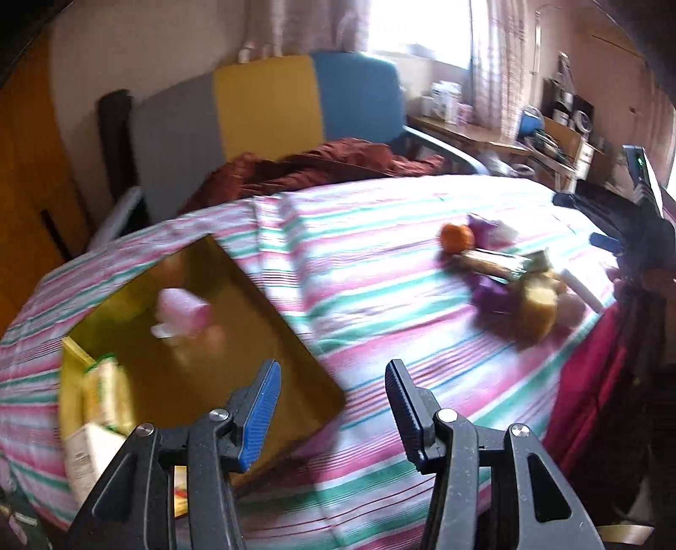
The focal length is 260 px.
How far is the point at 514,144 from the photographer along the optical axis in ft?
3.007

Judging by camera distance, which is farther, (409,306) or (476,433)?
(409,306)

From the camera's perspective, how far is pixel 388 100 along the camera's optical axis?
2.785ft

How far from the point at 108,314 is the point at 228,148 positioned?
2.604 feet

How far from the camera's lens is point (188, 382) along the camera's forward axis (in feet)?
0.750

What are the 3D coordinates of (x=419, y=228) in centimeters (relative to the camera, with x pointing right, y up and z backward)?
(14.0, 10.9, -39.2)

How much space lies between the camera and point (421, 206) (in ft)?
1.452

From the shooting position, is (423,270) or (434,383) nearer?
(434,383)

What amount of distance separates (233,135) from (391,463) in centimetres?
102.8

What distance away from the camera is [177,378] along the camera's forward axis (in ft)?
0.759

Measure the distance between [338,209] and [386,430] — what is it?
353mm

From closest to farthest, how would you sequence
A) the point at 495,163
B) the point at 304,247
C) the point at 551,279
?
the point at 551,279, the point at 304,247, the point at 495,163

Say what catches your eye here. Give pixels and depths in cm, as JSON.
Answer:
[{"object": "striped bed cover", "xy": [380, 262], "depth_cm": 33.3}]

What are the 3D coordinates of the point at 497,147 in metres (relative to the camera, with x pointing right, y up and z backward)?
(0.747, 0.668, -0.853)

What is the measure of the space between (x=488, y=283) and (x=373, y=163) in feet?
1.560

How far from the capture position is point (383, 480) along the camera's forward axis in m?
0.163

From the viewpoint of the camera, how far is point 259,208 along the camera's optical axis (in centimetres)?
44.0

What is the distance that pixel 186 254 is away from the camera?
0.302 meters
